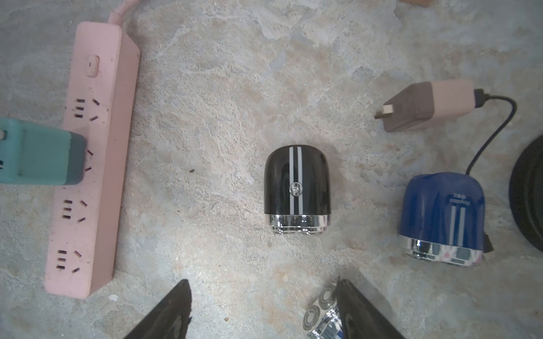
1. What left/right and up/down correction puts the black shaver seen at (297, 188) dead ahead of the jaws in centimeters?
Correction is 2.6 cm to the right and 1.4 cm up.
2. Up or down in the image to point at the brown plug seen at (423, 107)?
The gripper should go up.
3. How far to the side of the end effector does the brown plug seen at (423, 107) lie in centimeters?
About 11.8 cm to the right.
